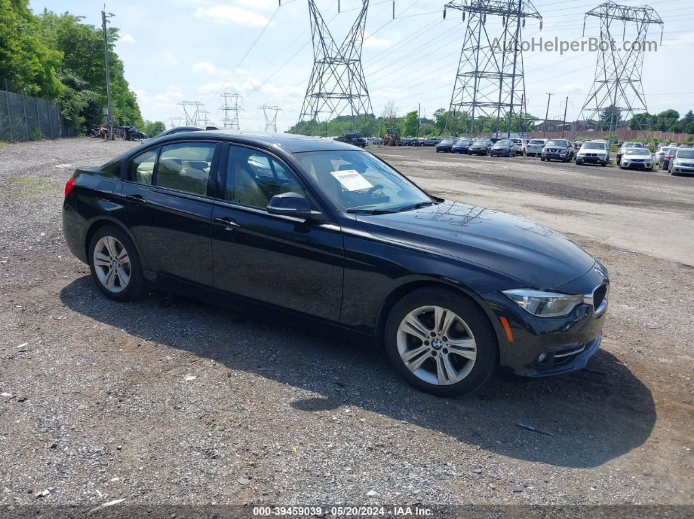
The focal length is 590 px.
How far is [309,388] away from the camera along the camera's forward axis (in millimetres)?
4031

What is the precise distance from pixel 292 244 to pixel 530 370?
189cm

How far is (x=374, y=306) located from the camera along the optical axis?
4.14 meters

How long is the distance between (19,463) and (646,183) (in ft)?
87.8

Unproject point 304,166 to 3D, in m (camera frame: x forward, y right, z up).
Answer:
(4.65, -0.33, 0.74)

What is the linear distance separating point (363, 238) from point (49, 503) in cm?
243

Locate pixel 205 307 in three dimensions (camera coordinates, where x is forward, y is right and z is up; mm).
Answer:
(5594, -1343, -453)

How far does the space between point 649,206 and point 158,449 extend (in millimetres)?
15755

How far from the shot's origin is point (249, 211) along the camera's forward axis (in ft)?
15.3

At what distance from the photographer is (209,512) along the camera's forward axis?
2779 mm

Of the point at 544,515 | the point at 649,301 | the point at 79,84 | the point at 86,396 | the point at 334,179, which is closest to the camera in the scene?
the point at 544,515

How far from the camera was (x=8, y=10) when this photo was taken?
1572 inches

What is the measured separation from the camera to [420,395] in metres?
3.99

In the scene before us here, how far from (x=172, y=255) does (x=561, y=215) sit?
10.0m

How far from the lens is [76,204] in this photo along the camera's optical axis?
18.7ft

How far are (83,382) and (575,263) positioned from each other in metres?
3.50

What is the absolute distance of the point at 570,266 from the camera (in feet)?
13.3

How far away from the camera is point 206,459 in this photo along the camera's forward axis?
3.19m

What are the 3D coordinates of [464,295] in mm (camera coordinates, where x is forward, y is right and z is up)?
(3822, 761, -233)

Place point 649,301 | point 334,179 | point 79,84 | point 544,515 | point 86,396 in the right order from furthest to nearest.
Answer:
point 79,84 → point 649,301 → point 334,179 → point 86,396 → point 544,515

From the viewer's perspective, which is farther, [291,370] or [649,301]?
[649,301]

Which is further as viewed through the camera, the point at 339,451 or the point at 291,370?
the point at 291,370

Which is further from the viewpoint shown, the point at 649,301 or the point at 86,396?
the point at 649,301
